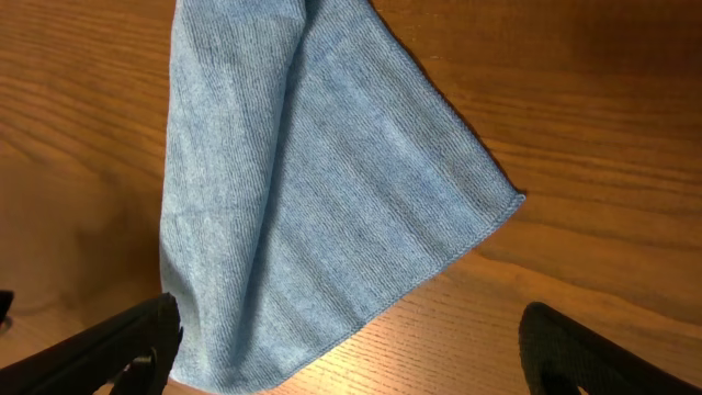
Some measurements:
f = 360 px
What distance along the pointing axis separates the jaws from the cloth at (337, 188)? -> 14.0 cm
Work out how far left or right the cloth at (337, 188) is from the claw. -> 0.8 cm left
